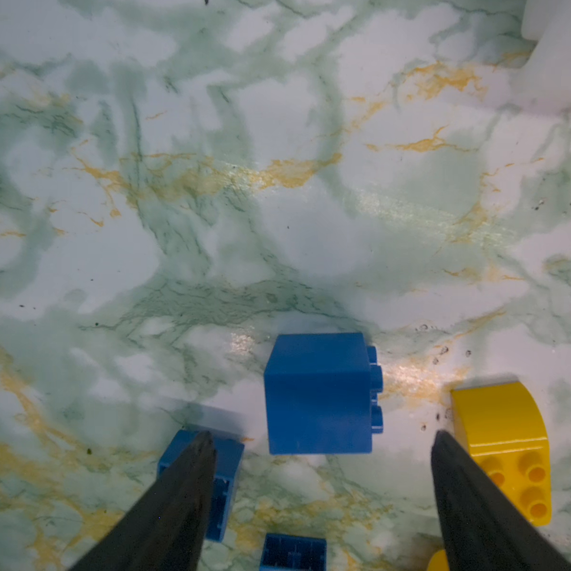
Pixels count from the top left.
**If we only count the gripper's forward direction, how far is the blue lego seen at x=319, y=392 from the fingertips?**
It's 2.4 cm.

